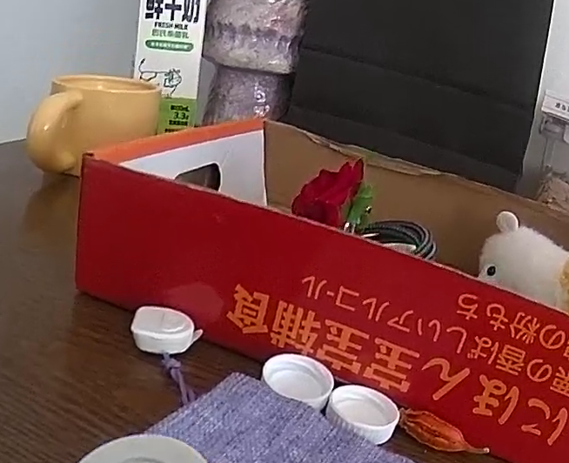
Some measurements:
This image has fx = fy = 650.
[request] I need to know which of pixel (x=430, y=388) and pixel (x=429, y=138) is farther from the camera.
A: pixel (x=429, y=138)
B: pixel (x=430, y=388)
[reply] A
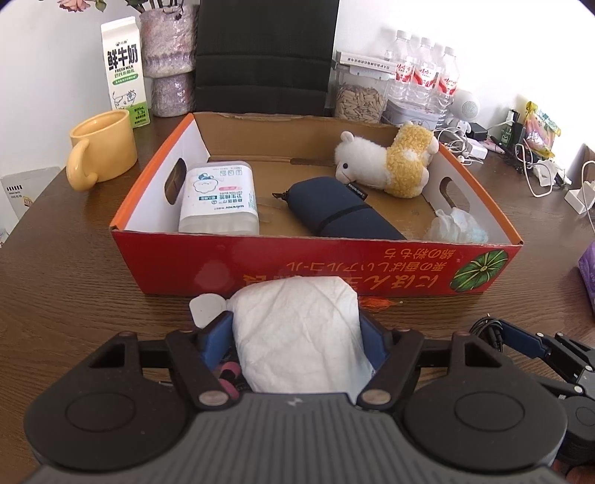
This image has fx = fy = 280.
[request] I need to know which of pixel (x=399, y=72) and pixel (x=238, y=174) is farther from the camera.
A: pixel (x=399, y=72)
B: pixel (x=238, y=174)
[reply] A
